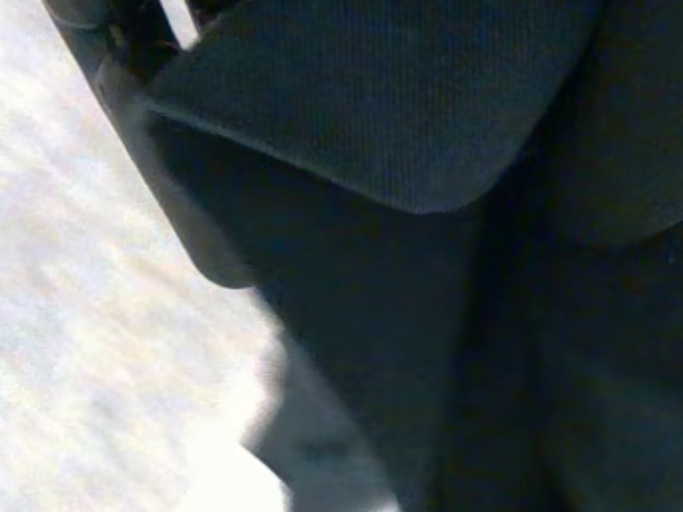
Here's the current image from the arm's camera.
Camera-to-point at (59, 334) range, in mm? Format: JSON
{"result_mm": 596}
Camera-to-point at (95, 360) range, in mm? Format: JSON
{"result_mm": 603}
Camera-to-point at (173, 468) range, in mm? Format: JSON
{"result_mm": 619}
Camera-to-point at (213, 352) range, in mm? Format: JSON
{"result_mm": 628}
Camera-to-point at (111, 408) range, in mm? Format: JSON
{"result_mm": 606}
Camera-to-point at (219, 338) range, in mm? Format: JSON
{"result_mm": 629}
What's the straight distance from the point at (47, 456) over to the point at (173, 468), in mm? Format: JSON
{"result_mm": 89}
